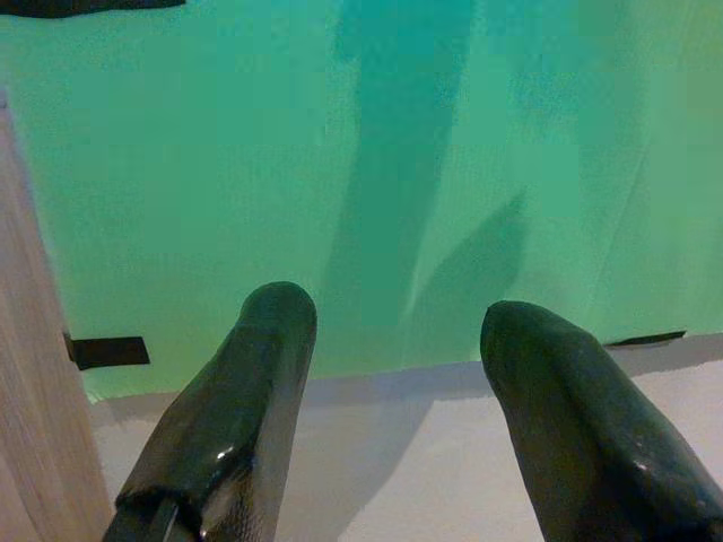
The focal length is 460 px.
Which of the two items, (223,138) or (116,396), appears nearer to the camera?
(223,138)

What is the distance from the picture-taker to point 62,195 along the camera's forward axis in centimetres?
19.0

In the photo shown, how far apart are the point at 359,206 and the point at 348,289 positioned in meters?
0.048

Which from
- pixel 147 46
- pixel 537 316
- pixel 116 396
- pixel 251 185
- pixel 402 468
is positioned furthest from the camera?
pixel 402 468

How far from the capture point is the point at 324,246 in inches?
9.21

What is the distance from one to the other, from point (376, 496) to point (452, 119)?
0.306 m

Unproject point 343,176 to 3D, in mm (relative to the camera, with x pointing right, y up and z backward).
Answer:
(-11, 47, -217)

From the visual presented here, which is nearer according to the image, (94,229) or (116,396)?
(94,229)

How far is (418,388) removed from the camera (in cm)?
32.0

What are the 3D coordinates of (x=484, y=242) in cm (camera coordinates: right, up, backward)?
(6.4, 1.9, -25.1)

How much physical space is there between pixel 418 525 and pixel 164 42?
1.371ft

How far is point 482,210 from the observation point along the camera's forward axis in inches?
9.48

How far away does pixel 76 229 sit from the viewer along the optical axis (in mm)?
198

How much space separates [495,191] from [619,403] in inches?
7.38

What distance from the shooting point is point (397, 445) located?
13.79 inches

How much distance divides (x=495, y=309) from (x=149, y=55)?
6.36 inches

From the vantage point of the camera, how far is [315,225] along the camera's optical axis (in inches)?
8.92

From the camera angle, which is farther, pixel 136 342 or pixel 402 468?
pixel 402 468

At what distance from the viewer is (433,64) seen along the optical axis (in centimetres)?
19.8

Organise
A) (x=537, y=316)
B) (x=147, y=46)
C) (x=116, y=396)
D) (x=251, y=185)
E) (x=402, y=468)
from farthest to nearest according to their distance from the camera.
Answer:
1. (x=402, y=468)
2. (x=116, y=396)
3. (x=251, y=185)
4. (x=147, y=46)
5. (x=537, y=316)

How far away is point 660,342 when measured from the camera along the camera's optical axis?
1.016 feet

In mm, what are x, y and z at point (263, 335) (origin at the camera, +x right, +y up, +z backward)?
(-16, -9, -72)

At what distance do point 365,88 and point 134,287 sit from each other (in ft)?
0.463
